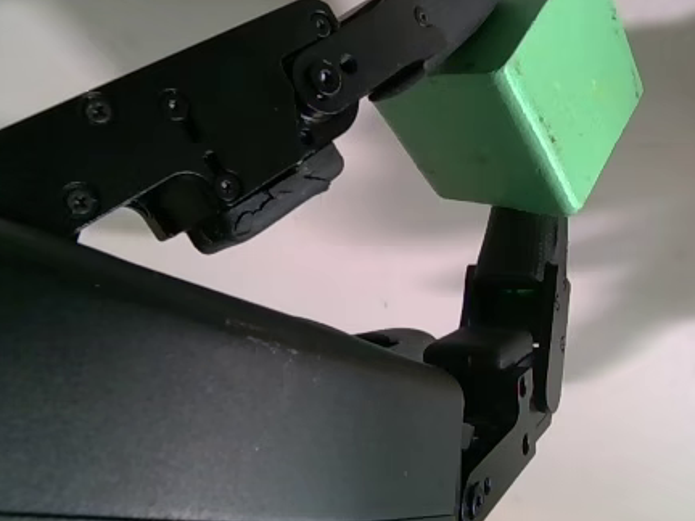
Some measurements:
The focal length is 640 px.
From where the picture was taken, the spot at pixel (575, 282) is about 33.6 centimetres away.
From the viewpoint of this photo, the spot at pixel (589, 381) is 43.2 centimetres away.
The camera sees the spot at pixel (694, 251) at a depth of 29.8 centimetres.
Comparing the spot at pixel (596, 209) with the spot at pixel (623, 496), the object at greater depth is the spot at pixel (623, 496).
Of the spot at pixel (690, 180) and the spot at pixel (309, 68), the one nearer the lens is the spot at pixel (309, 68).
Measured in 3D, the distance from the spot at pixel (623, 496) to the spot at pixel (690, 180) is 47.8 centimetres.
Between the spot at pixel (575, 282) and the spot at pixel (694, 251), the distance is 6.3 centimetres.
